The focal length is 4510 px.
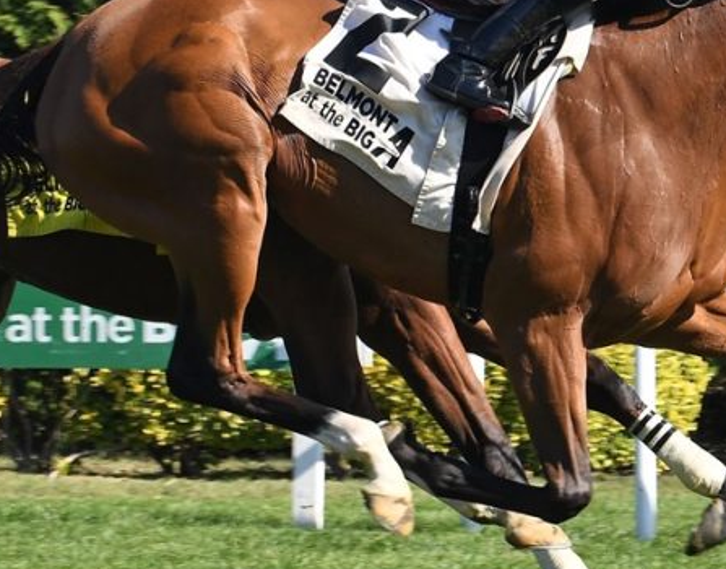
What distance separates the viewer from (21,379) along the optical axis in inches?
667

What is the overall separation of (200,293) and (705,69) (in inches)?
50.9

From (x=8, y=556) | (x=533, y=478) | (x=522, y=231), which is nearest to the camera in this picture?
(x=522, y=231)

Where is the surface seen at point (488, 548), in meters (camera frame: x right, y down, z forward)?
(0.35, 0.74, 12.61)

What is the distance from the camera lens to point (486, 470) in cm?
1064

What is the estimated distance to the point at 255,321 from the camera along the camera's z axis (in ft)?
39.2

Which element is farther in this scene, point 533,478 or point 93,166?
point 533,478

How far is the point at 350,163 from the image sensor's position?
10.1 meters

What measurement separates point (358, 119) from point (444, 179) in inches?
10.9

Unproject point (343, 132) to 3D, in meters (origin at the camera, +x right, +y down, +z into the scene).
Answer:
(-0.04, -0.34, 10.08)

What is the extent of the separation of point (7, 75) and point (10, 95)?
166 mm

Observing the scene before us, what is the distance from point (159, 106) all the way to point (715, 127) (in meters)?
1.27

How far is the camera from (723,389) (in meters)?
17.6

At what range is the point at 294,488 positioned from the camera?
13.4 m

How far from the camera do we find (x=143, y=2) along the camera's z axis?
1060cm

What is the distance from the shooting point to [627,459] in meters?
16.4

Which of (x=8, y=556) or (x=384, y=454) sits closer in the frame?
(x=384, y=454)

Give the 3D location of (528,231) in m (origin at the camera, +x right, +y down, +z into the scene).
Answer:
(0.36, -0.11, 9.78)

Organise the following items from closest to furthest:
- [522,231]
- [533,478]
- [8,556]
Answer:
[522,231] < [8,556] < [533,478]

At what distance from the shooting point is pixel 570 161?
32.3ft

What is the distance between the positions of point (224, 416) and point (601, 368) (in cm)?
512

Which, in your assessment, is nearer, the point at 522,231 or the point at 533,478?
the point at 522,231

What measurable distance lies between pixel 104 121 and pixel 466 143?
99 centimetres
